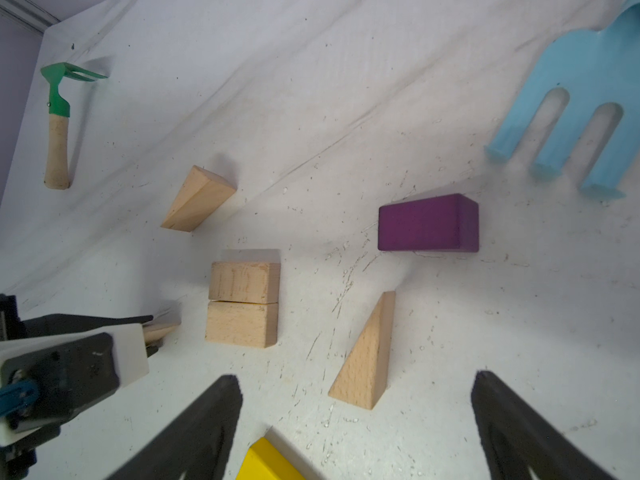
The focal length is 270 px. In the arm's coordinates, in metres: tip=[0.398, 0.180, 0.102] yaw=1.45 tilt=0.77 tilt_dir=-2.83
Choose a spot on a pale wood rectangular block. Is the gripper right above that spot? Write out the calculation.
Pale wood rectangular block: at (247, 282)
Where the gripper would land: (405, 349)
Gap right in the picture: about -0.120 m
Gap up in the picture: about 0.041 m
Picture right, in the arm's axes = (cos(yaw), sin(yaw)) = (cos(1.45), sin(1.45)) = (0.121, 0.993)
Picture up, in the arm's axes = (-sin(yaw), cos(yaw)) = (-0.993, 0.121)
Move = gap right * picture right + gap up * picture up = -0.120 * (0.121, 0.993) + 0.041 * (-0.993, 0.121) = (-0.055, -0.114) m
Target = tip + move = (0.398, 0.180) + (-0.055, -0.114) = (0.343, 0.066) m
Distance to move = sqrt((-0.055)^2 + (-0.114)^2) = 0.127 m
Lined up (within 0.02 m)? 0.127 >= 0.02, so no
